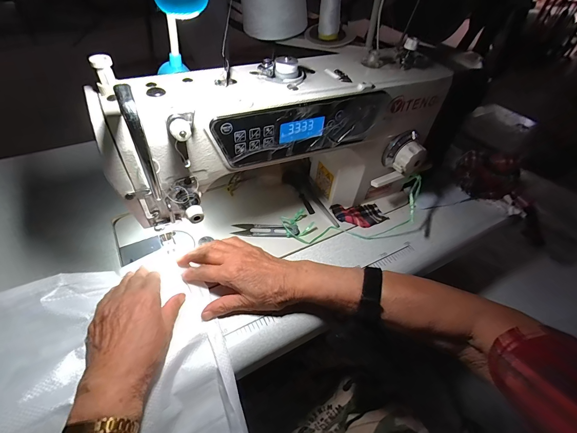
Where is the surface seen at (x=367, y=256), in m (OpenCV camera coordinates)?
(0.116, 0.059, 0.434)

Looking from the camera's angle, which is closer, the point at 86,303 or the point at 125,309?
the point at 125,309

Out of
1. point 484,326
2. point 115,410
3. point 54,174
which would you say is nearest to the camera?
point 115,410

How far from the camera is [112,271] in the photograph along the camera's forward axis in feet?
1.258

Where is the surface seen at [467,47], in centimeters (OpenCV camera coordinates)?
(85.1, -80.3, 141.1)

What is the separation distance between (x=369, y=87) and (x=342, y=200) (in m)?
0.189

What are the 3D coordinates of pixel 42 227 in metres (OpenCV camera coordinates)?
(-0.357, 0.016, 0.432)

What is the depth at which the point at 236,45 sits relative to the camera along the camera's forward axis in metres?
1.127

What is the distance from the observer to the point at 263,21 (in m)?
0.660

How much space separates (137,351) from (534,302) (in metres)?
0.865

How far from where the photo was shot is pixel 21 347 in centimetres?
29.1

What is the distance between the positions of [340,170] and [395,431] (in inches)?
15.01

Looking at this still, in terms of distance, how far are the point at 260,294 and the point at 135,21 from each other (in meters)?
2.094

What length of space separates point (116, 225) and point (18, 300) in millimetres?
150

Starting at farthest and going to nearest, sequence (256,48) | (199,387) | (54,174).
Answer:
(256,48) > (54,174) > (199,387)

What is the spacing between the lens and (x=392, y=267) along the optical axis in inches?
16.78

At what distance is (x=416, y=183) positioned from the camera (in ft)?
1.483

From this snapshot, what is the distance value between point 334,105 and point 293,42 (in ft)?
1.615

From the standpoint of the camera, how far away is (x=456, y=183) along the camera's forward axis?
51.8cm

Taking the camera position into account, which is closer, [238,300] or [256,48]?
[238,300]

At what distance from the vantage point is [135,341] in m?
0.279

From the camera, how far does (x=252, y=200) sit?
0.499 meters

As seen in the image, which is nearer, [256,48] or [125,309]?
[125,309]
